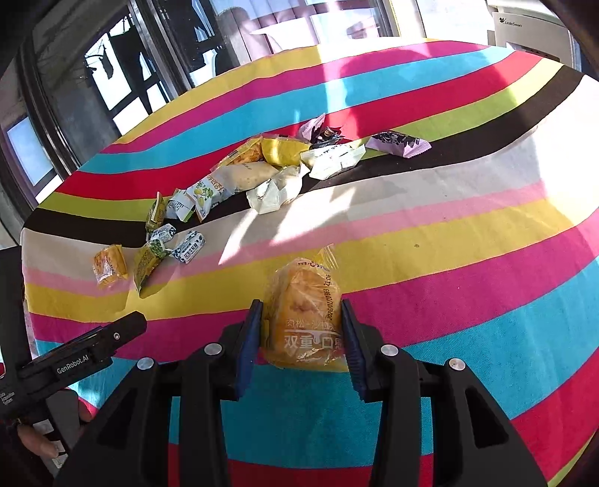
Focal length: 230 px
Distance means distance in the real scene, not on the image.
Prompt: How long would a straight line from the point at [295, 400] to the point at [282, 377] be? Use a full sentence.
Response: The distance separating the point at [295, 400] and the point at [282, 377] is roughly 1.6 cm.

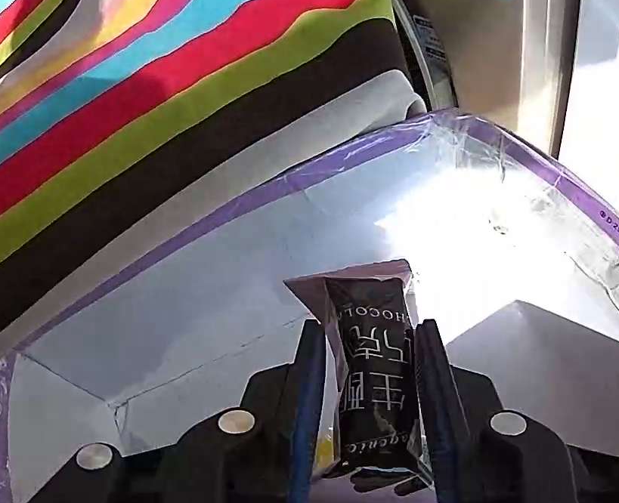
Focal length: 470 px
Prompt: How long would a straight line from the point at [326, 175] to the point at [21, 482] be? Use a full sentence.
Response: The distance separating the point at [326, 175] and the point at [21, 482] is roughly 23.8 cm.

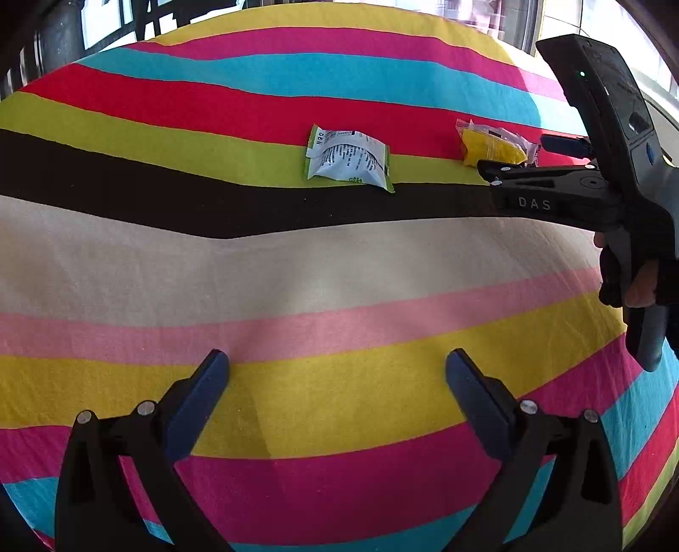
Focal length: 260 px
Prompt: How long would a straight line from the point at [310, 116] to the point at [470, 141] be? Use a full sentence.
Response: The distance separating the point at [310, 116] and the point at [470, 141] is roughly 15.3 cm.

